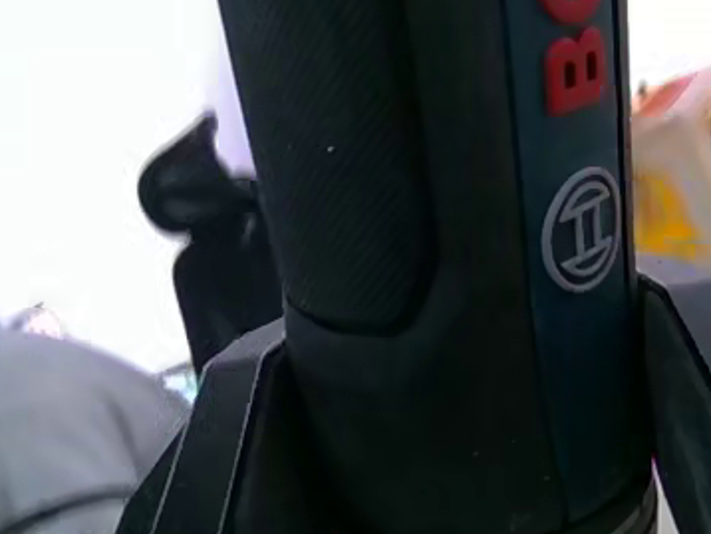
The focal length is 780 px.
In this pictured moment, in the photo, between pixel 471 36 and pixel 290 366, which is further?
pixel 290 366

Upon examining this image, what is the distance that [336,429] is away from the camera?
0.078 metres

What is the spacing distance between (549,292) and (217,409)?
3.3cm

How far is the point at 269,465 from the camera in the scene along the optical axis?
0.070 m

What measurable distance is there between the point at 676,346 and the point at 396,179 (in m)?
0.031

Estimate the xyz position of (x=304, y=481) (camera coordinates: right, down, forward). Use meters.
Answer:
(-0.005, 0.022, 0.081)

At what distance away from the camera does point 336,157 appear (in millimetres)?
64

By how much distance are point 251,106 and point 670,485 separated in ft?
0.183

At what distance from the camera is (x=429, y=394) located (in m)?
0.070

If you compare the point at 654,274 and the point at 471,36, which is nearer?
the point at 471,36

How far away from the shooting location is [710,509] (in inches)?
2.58

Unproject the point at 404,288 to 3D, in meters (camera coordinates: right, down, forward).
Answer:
(0.004, 0.002, 0.066)

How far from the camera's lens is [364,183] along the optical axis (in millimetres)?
64

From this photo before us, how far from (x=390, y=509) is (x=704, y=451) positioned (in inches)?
1.22

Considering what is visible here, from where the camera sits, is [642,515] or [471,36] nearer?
[471,36]

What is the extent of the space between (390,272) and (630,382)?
1.12 inches

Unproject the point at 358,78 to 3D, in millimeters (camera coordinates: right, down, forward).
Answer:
(0, -15, 61)

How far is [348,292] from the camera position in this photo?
0.069 meters

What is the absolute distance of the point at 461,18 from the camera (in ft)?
0.189

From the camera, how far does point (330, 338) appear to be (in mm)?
73

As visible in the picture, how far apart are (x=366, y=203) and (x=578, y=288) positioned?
2.1cm
